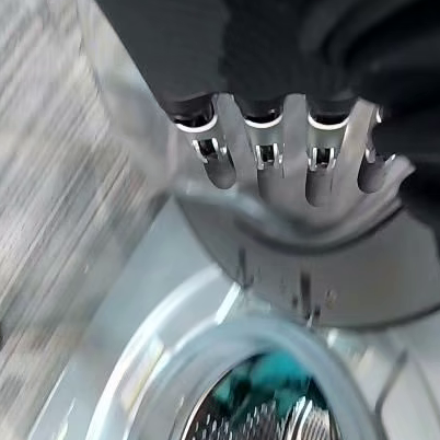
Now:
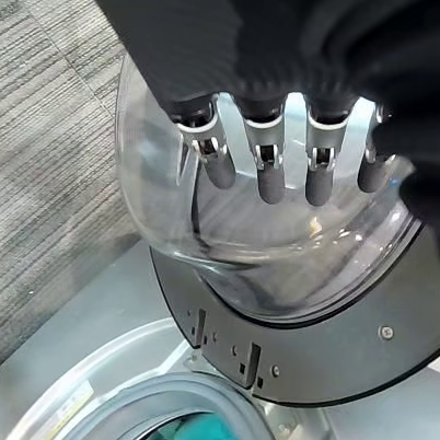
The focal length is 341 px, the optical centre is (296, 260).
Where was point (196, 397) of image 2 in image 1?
[258, 338]
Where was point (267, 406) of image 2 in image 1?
[330, 337]
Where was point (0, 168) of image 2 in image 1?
[17, 153]
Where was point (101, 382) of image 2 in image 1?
[168, 337]
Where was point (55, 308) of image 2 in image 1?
[112, 278]
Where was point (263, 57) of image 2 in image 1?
on the gripper
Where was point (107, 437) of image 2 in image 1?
[187, 384]
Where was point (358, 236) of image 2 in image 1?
hidden
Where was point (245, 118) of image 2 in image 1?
on the gripper
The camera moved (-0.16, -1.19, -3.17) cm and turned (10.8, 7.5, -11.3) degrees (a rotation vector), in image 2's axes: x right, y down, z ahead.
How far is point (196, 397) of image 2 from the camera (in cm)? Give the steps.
Match in image 1: (258, 338)
Lens distortion: small
Corrected for the turn = (258, 338) rotated by (-10.8, -7.5, 11.3) degrees = (185, 398)
Disparity in x = 185 - 196 = -11 px
Pixels from centre = 185 - 296 = -111 px
Depth = (focal length * move right - pixels from centre * move ahead) / disparity = (341 * (-0.16) - (-111) * (-3.17)) / (-11) = (-54.56 - 351.87) / (-11) = -406.43 / (-11) = 36.9 cm
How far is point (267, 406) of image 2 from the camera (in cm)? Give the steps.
Match in image 1: (330, 337)
Lens distortion: small
Corrected for the turn = (330, 337) rotated by (-10.8, -7.5, 11.3) degrees = (263, 409)
Disparity in x = 263 - 267 = -4 px, too small to triangulate
Depth ~ 31.4 cm
